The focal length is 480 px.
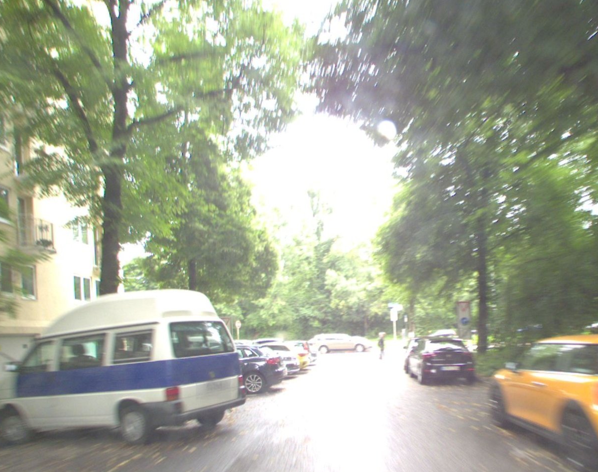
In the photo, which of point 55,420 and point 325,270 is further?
point 325,270

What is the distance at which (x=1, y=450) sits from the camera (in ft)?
26.8

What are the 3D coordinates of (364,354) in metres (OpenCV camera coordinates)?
(4.55, 8.01, 32.27)

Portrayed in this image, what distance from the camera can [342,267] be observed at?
75.7m

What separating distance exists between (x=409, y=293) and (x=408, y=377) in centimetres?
620

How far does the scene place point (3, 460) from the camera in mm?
7312

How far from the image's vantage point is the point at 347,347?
36.3 metres

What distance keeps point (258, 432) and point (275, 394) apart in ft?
19.3

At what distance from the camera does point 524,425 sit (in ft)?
19.5

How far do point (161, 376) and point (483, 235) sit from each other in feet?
54.3

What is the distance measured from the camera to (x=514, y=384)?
20.7 ft

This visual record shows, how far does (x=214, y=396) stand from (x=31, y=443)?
3.49 m

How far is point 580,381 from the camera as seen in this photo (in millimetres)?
4652

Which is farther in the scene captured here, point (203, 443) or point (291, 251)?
point (291, 251)

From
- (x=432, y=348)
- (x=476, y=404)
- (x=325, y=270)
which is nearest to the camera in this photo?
(x=476, y=404)

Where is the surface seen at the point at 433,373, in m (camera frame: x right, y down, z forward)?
(4.05, 4.01, 13.65)

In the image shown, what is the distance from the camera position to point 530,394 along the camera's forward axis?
5.73m

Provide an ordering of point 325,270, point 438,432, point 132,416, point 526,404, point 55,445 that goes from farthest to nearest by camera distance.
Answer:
point 325,270
point 55,445
point 132,416
point 438,432
point 526,404

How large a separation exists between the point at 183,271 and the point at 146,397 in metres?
19.6

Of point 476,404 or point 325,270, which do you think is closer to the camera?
point 476,404

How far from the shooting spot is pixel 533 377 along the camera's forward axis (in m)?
5.72

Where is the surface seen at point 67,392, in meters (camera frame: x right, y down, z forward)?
(-3.71, 2.51, 8.03)

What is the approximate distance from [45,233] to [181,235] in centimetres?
589
